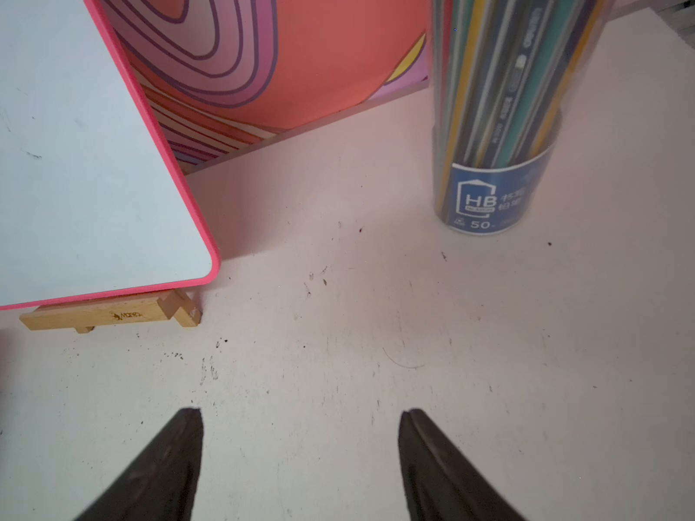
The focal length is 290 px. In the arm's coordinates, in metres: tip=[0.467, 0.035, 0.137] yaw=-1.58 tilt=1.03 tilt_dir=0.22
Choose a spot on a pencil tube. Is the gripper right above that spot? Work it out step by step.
Pencil tube: at (497, 113)
Where the gripper would land: (371, 434)
Offset right in the image ≈ 0.093 m
Offset up in the image ≈ 0.126 m
Image right, in the arm's axes = (cos(yaw), sin(yaw)) = (cos(-1.58), sin(-1.58)) = (-0.009, -1.000)
Image up, in the arm's axes = (-sin(yaw), cos(yaw)) = (1.000, -0.009)
Move = offset right × image right + offset up × image up = 0.093 × (-0.009, -1.000) + 0.126 × (1.000, -0.009) = (0.125, -0.094) m
Goal = tip + move = (0.467, 0.035) + (0.125, -0.094) = (0.592, -0.059) m
Length of the move = √(0.125² + (-0.094)²) = 0.156 m
Lined up (within 0.02 m)? 0.156 ≥ 0.02, so no
